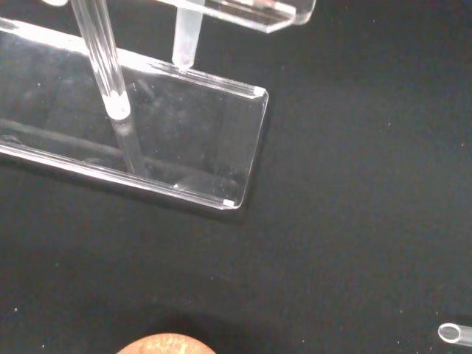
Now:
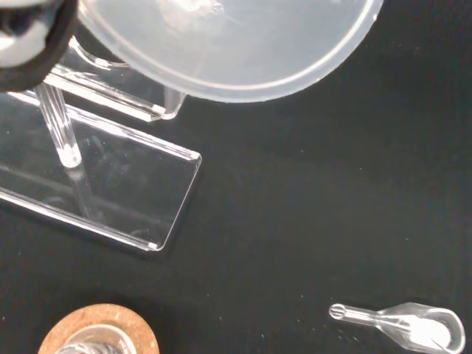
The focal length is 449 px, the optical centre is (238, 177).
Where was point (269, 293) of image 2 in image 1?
[360, 307]
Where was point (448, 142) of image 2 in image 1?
out of view
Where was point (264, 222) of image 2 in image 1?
[348, 217]
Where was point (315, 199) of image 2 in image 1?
[409, 186]
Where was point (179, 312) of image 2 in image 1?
[252, 333]
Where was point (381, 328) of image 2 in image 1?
out of view
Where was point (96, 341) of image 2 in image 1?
out of view
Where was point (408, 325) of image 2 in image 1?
out of view
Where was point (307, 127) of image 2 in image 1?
[395, 94]
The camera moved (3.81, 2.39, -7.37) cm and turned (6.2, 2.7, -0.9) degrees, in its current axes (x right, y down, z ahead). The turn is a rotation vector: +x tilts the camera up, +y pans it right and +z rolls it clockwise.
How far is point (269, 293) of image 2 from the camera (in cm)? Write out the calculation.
Same point in image 1: (360, 307)
Lens distortion: small
Without the rotation = (360, 307) rotated by (-6.2, -2.7, 0.9) degrees = (339, 362)
Parallax in x = 339 - 269 = 70 px
Pixels from centre = 339 - 238 = 101 px
Depth = (focal length × move right - pixels from centre × move ahead) / parallax = (449 × 3.81 - 101 × (-7.37)) / 70 = (1710.69 - (-744.37)) / 70 = 2455.06 / 70 = 35.1 cm
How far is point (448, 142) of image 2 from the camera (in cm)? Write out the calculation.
Same point in image 1: out of view, so can't triangulate
Depth ≈ 45.3 cm
